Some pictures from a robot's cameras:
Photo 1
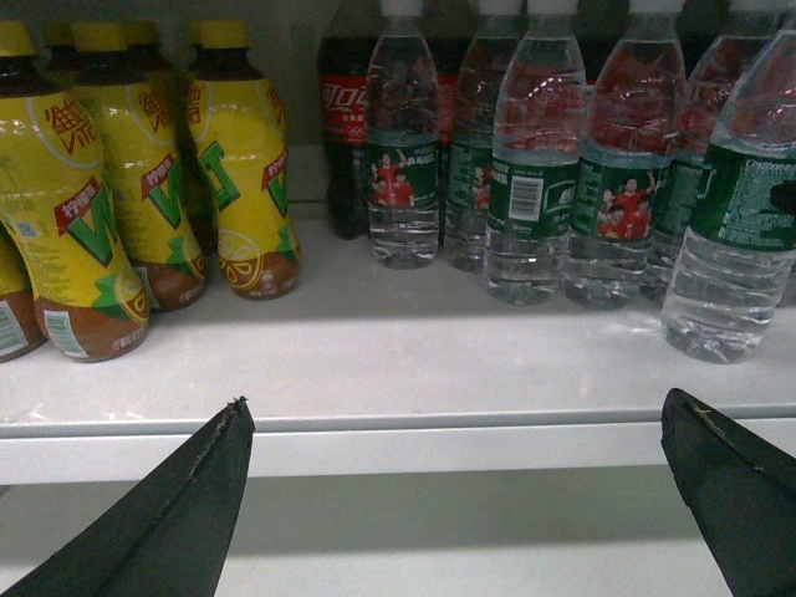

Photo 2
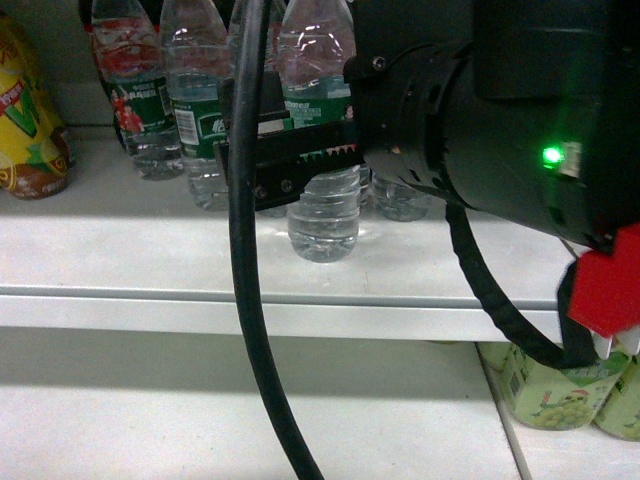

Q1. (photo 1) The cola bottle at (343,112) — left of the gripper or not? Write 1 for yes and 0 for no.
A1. 1

